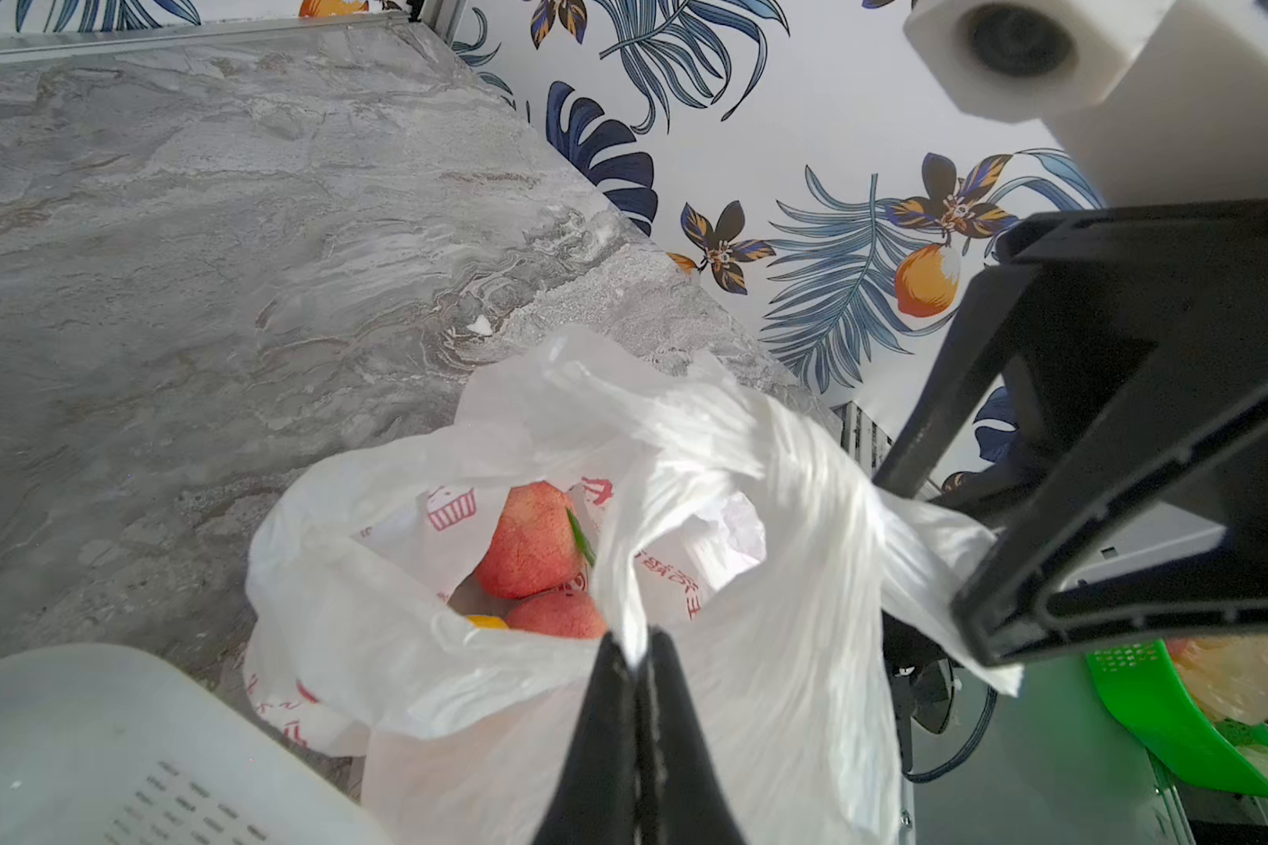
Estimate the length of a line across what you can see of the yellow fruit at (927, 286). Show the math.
Actual size ≈ 8.1 cm
Edges: (927, 245), (927, 316)
Apparent size = 316 − 245 = 71 px
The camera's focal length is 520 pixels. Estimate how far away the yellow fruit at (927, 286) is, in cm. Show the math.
Depth = focal length × actual size ÷ apparent size = 520 × 8.1 ÷ 71 = 59.3 cm
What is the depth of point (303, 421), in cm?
31.6
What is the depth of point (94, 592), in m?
0.231
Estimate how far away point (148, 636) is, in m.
0.233
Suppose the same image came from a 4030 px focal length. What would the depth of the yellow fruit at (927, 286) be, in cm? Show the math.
Depth = focal length × actual size ÷ apparent size = 4030 × 8.1 ÷ 71 = 459.8 cm
